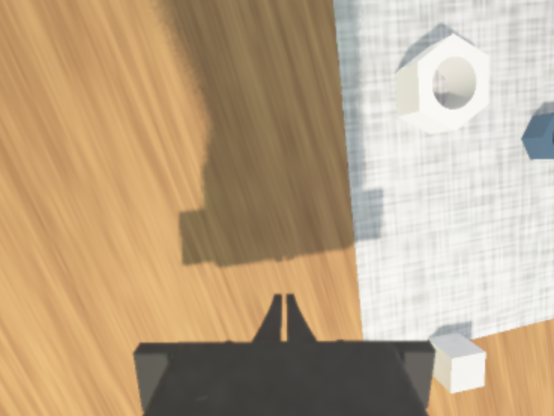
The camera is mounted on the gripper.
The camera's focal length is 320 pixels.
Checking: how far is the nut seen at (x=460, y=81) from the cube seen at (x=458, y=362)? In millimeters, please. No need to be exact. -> roughly 154 mm
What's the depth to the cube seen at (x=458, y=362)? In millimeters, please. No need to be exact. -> roughly 179 mm
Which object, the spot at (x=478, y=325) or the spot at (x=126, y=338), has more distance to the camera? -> the spot at (x=478, y=325)
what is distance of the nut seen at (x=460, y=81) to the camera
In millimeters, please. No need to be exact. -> roughly 169 mm
